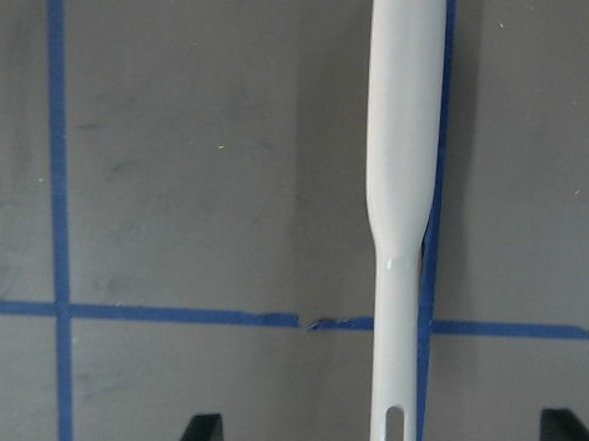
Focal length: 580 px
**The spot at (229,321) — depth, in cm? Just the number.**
38.6

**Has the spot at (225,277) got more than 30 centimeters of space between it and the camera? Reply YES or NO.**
YES

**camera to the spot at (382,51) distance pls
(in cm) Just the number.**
30.4

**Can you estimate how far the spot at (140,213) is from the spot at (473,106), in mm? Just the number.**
220

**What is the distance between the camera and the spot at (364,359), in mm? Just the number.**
387

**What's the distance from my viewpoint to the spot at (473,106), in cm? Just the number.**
35.6

